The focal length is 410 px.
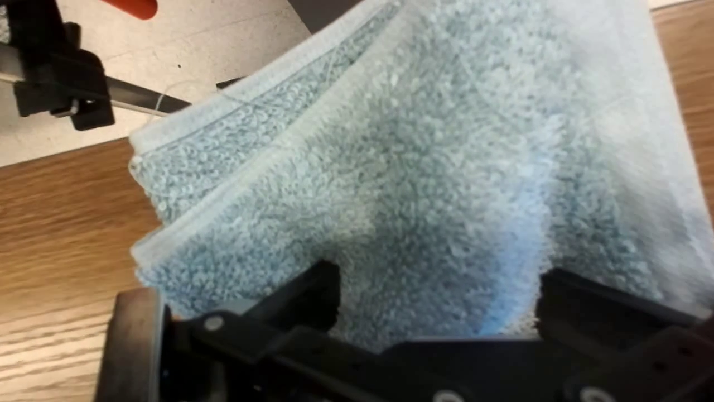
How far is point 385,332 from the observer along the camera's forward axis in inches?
5.71

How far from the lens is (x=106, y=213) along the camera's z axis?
0.159 metres

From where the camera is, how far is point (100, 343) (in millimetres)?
165

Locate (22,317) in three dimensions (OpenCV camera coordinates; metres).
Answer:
(-0.137, 0.047, 0.167)

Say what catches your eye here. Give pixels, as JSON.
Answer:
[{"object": "towel", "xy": [424, 140]}]

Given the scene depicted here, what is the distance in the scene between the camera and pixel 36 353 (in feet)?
0.548

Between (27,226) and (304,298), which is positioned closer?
(304,298)

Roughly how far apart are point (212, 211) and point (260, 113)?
0.037 meters

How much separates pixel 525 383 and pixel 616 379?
1.6 centimetres

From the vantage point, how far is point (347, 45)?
0.134 metres

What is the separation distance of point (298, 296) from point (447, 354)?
0.136 ft

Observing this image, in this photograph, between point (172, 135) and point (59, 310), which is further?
point (59, 310)

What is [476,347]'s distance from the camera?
9.4 centimetres

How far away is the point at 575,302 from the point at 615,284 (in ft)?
0.061

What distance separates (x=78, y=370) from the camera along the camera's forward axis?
0.545 ft

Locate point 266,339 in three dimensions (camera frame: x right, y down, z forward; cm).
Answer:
(-2.1, 3.1, 9.3)

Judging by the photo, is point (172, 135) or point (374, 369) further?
point (172, 135)

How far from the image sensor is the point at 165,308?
102 millimetres
